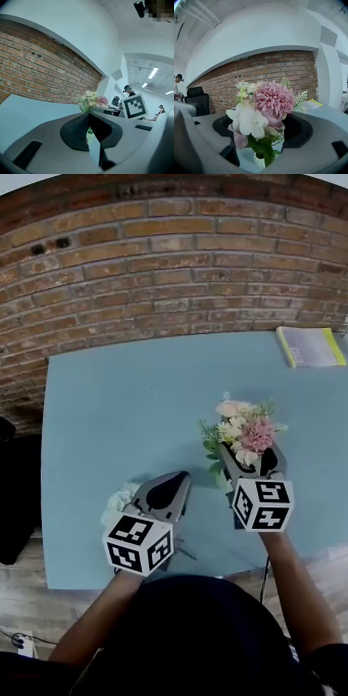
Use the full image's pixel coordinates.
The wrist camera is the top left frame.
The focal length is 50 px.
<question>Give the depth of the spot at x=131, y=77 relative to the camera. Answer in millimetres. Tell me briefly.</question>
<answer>The spot at x=131, y=77 has a depth from the camera of 3225 millimetres.</answer>
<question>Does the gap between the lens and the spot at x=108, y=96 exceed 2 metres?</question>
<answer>no</answer>
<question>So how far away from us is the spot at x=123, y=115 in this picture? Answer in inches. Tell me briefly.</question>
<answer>The camera sees the spot at x=123, y=115 at a depth of 4.4 inches.</answer>
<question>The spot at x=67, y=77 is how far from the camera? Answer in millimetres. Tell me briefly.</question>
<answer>Along the camera's viewing axis, the spot at x=67, y=77 is 617 millimetres out.</answer>
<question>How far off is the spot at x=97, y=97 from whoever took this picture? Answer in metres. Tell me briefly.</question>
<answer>The depth of the spot at x=97, y=97 is 0.227 metres.</answer>
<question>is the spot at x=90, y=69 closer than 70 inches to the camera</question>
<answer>yes</answer>
